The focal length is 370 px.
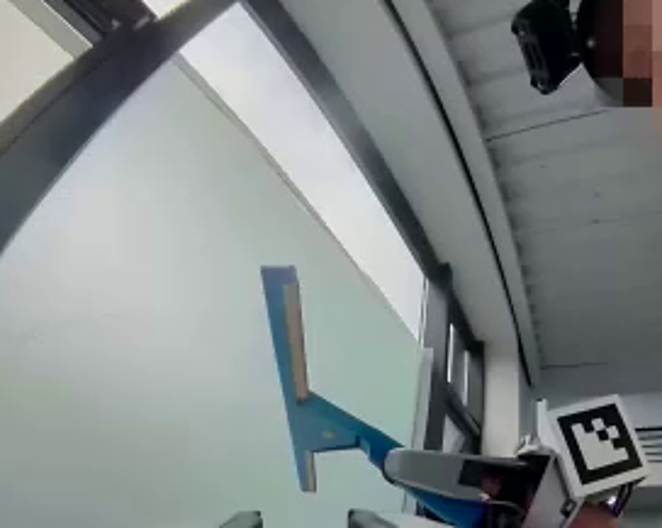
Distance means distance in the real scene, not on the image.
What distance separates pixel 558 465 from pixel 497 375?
2.60 metres

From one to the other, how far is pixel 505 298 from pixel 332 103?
5.264ft

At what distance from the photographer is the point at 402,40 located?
1.29 m

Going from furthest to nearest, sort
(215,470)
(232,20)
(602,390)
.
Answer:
(602,390), (232,20), (215,470)

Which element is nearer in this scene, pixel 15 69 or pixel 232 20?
pixel 15 69

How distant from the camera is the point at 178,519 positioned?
1.798ft

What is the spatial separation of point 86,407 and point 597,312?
10.720 feet

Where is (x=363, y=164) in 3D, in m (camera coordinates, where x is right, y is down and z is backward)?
(0.144, -0.438, -1.627)

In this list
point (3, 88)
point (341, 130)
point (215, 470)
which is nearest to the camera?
point (3, 88)

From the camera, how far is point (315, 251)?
1.16 metres

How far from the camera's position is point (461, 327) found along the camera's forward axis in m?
2.49

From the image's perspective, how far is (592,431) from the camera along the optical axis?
0.709 feet

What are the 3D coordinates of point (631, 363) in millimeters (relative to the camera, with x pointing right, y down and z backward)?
(2952, 838, -2996)

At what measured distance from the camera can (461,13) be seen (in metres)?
1.40

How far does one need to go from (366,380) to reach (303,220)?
0.60 meters

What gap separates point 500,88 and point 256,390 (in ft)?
5.46

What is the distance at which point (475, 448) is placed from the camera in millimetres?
2158

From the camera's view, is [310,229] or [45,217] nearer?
[45,217]

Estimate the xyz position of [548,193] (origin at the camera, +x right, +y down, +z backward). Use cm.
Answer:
(121.4, -42.7, -196.0)

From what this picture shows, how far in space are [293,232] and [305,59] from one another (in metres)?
0.74

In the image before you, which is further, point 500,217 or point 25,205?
point 500,217

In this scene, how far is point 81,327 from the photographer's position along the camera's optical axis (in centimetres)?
51.5

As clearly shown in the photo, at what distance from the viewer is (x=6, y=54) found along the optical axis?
0.50m
